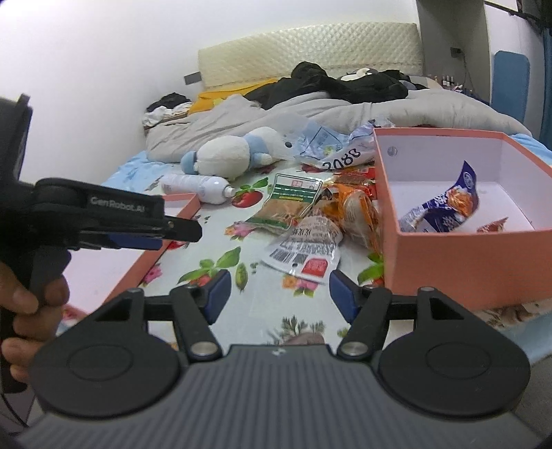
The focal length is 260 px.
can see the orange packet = True
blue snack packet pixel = (445, 207)
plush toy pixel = (227, 155)
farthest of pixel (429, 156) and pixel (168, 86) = Pixel (168, 86)
